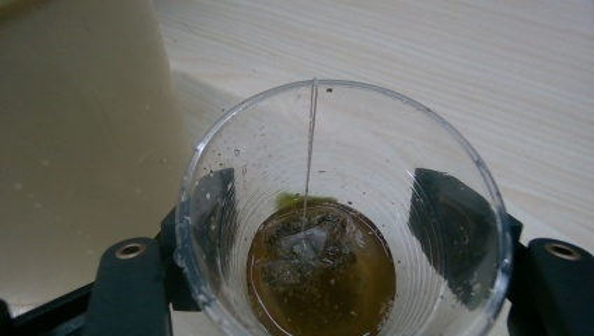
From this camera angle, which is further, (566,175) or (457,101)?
(457,101)

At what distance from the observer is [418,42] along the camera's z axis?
280 millimetres

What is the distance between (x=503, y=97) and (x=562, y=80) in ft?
0.207

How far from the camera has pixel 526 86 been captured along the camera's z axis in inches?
9.84

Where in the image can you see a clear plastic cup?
(342, 210)

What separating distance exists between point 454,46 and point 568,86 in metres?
0.095

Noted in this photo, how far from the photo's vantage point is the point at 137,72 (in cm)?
13.0

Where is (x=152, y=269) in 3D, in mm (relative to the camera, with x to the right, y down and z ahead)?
(-29, 21, 61)

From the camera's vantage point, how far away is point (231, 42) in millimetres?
272

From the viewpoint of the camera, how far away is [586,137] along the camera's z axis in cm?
21.9

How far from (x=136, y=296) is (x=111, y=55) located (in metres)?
0.098

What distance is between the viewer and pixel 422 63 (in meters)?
0.263

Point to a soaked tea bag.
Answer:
(308, 248)

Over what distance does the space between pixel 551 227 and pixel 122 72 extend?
0.240 meters

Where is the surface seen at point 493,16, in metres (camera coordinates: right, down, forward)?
(0.203, -0.156, 0.310)

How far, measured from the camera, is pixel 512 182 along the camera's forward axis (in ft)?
0.642

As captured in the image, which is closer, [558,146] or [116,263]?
[116,263]

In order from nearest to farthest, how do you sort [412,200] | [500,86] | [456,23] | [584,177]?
[412,200] → [584,177] → [500,86] → [456,23]

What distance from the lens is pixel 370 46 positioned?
27.4 centimetres
